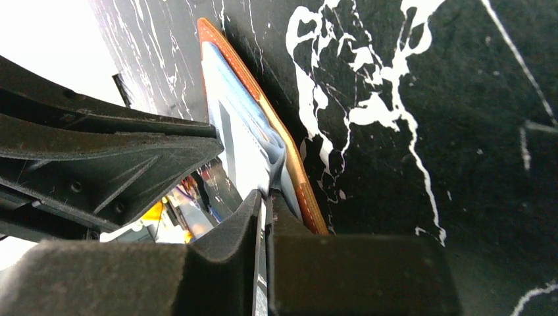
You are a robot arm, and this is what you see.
Can you tell how far the holder located at 289,151 is from the camera, in centimetres? A rough figure will do. -> 12 centimeters
nearer the camera? the point at 441,219 or the point at 316,143 -> the point at 441,219
Between the point at 426,203 and the point at 300,124, which is at greater depth? -> the point at 300,124
How far away does the point at 335,196 sit from the point where this was shot, in centimetres? A rough figure will do. -> 13 centimeters
Say whether the point at 300,120 is located less than 20 centimeters from the camera that shot this. -> yep
Find the real distance, not the image one, between the holder located at 289,151 and the point at 441,219. Measure in centimetres. A rough figure will do. -> 6 centimeters
Quick check: how far is the point at 335,196 from the point at 426,203, in centimetres? A rough figure will do. -> 5 centimeters
The point at 354,85 is how far from the point at 316,143, in centimetres? A rough figure will do. -> 4 centimeters
